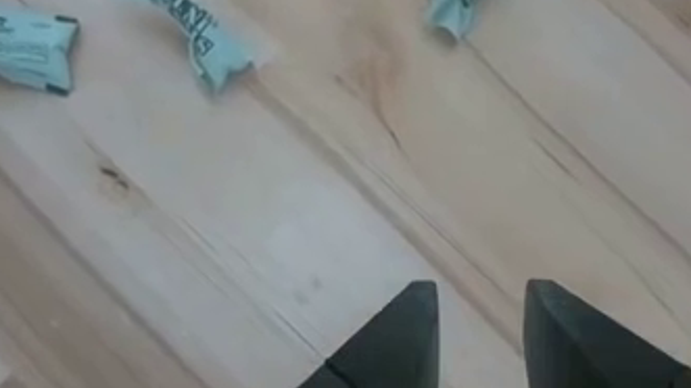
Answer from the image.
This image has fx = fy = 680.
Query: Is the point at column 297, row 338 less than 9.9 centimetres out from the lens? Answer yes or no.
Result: No.
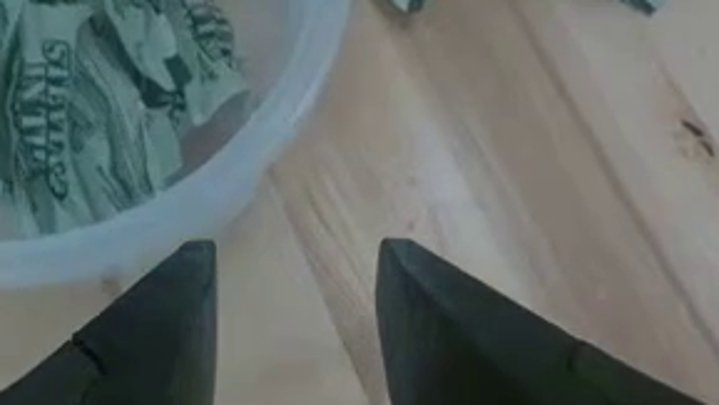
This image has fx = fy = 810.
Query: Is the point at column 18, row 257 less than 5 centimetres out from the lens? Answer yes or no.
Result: No.
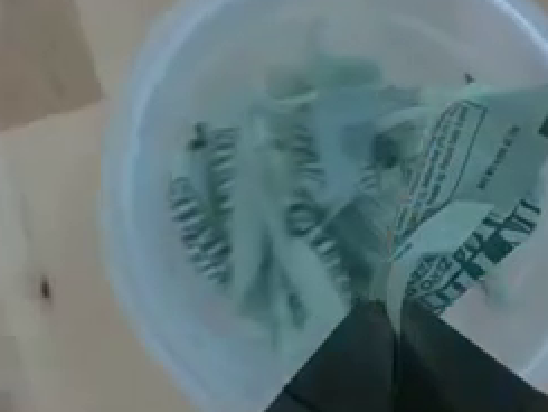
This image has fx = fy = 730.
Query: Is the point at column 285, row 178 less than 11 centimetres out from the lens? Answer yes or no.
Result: No.
